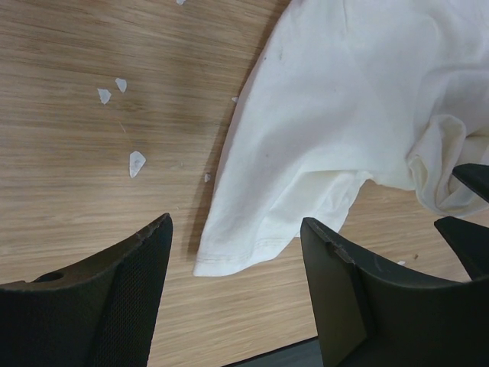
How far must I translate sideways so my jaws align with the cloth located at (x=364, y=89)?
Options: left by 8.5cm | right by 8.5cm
right by 8.5cm

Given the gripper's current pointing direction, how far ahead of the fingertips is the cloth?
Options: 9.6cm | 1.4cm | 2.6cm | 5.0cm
9.6cm

